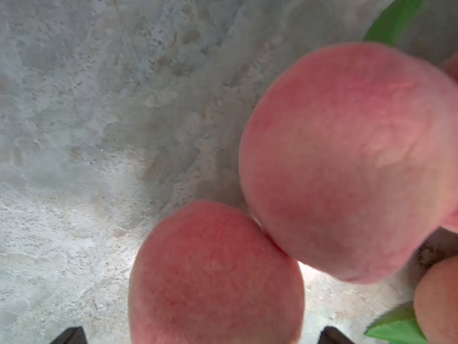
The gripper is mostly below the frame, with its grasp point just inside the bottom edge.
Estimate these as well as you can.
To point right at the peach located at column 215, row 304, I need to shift 0.6 centimetres to the right and 2.1 centimetres up.
